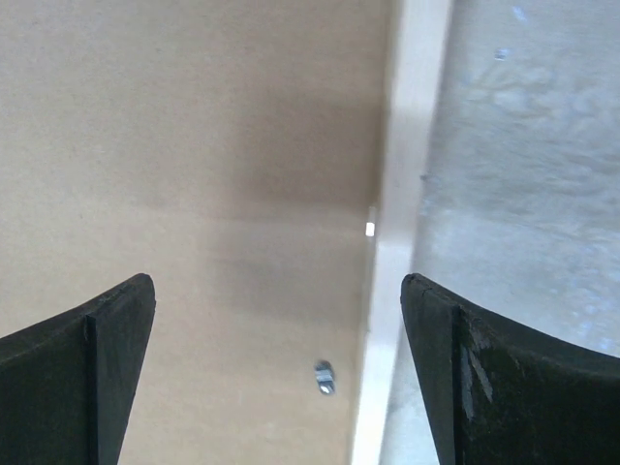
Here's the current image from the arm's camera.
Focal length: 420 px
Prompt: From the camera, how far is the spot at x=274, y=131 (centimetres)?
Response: 17.1 centimetres.

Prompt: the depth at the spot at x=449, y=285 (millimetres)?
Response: 200 millimetres.

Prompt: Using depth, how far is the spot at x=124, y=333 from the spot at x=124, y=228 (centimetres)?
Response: 9.0 centimetres.

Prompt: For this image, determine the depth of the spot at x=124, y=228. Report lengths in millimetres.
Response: 193 millimetres.

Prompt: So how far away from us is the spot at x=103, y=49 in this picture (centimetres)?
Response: 15.9 centimetres.

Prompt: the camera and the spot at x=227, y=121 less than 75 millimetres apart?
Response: No.

